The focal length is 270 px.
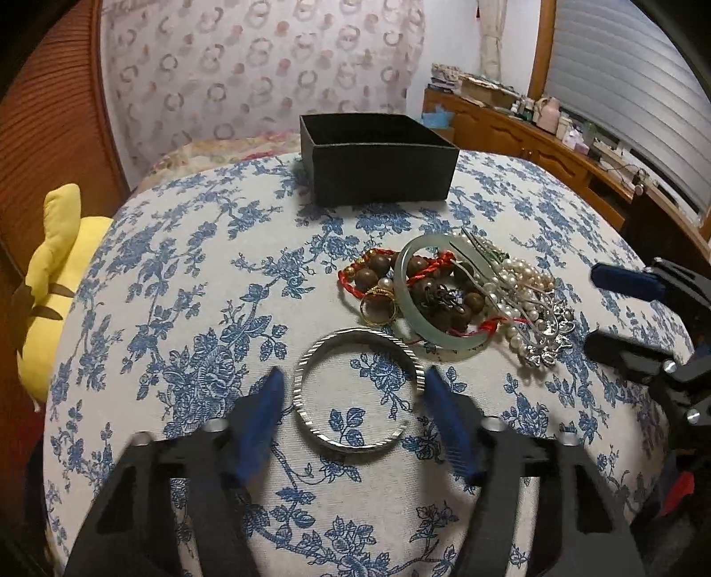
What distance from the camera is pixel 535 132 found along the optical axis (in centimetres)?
102.2

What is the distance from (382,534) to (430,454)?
0.04 metres

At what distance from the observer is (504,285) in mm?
149

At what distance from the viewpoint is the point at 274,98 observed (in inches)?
58.40

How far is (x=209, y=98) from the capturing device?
129.5 cm

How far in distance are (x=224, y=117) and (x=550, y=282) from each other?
2124mm

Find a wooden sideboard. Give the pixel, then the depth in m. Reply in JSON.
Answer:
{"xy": [556, 147], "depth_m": 0.939}

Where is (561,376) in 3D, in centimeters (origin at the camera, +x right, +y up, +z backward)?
(12.9, -4.6, -13.0)

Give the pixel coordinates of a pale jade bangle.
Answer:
(438, 337)

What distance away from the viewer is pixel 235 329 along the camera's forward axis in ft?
0.47

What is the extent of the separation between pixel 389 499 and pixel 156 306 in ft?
0.58

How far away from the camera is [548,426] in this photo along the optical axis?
111mm

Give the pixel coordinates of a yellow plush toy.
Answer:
(53,275)

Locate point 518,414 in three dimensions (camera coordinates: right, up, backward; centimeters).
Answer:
(8.6, -6.0, -11.7)

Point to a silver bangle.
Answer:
(353,393)

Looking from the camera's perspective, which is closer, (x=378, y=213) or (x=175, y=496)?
(x=175, y=496)

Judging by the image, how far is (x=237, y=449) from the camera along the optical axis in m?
0.07

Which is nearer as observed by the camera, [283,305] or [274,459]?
[274,459]

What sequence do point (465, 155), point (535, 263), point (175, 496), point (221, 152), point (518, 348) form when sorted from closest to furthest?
point (175, 496) < point (518, 348) < point (535, 263) < point (465, 155) < point (221, 152)

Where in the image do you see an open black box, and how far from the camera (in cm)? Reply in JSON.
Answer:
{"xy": [378, 162], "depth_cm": 19.7}

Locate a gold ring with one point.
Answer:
(378, 306)

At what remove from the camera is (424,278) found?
0.14 metres

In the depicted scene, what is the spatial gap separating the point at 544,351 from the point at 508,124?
1.69m
